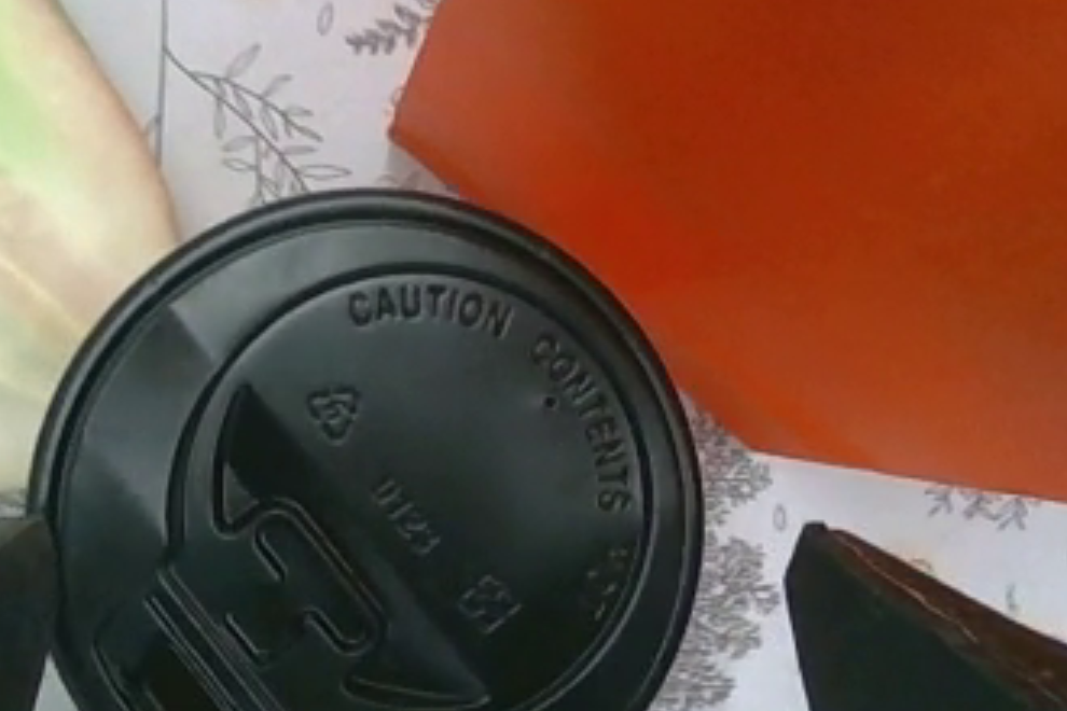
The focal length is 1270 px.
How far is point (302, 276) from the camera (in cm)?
14.0
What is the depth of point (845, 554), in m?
0.135
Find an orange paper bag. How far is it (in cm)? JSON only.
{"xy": [971, 11], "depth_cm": 9.8}
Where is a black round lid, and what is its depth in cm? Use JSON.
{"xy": [370, 496], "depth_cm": 14.3}
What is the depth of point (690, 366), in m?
0.253
